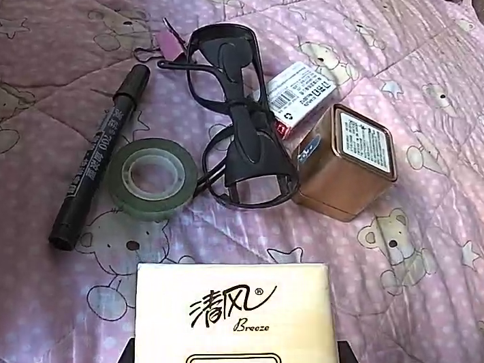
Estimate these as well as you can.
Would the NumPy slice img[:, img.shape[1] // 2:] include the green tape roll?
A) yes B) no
B
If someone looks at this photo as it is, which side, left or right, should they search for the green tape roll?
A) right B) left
B
